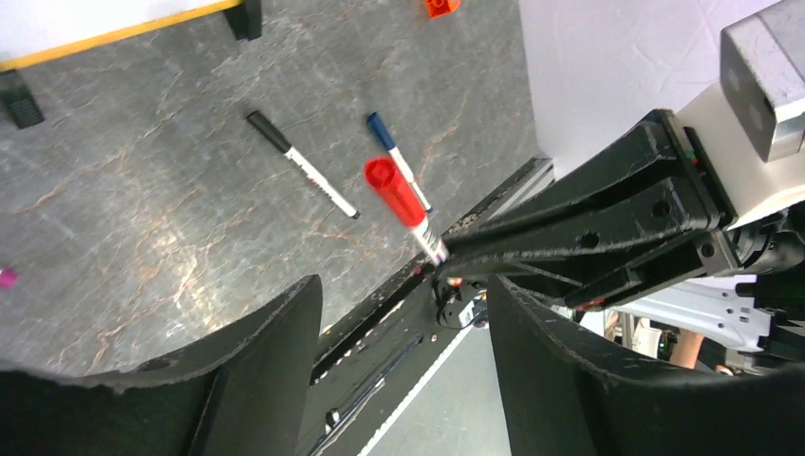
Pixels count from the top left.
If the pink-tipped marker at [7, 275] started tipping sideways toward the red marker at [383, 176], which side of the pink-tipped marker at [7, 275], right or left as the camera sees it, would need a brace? right
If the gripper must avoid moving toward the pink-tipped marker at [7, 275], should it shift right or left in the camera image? right
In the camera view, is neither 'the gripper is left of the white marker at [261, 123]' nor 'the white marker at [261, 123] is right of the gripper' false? no
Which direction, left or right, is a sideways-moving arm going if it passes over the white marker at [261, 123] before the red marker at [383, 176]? right
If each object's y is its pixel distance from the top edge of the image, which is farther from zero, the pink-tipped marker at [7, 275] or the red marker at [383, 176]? the pink-tipped marker
